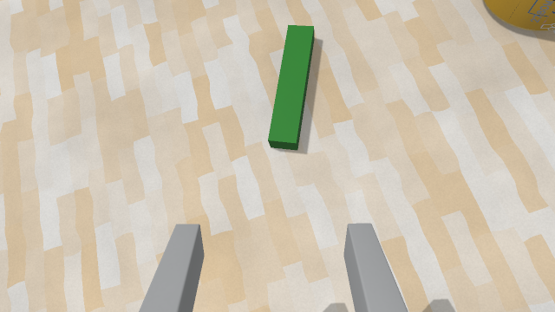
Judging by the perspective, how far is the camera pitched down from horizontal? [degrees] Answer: 70
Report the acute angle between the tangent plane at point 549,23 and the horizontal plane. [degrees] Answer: 90
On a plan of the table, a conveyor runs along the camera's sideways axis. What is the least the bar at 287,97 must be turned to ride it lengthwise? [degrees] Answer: 81
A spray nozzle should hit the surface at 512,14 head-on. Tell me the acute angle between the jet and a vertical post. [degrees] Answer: 90
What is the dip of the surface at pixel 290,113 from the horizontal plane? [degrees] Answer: 0
